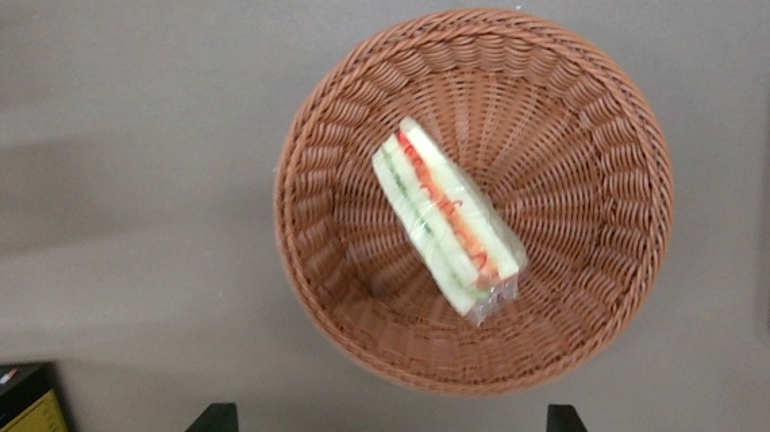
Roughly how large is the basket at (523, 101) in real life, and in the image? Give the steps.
Actual size ≈ 28.7 cm
Edges: (274, 202), (672, 202)
Apparent size = 672 − 274 = 398 px
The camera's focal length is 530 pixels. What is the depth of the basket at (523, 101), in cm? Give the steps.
Distance from the camera = focal length × actual size ÷ apparent size = 530 × 28.7 ÷ 398 = 38.2 cm
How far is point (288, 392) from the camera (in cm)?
49.3
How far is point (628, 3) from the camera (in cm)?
39.1
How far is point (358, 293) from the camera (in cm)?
44.1
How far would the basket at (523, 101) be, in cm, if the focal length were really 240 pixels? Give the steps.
Distance from the camera = focal length × actual size ÷ apparent size = 240 × 28.7 ÷ 398 = 17.3 cm
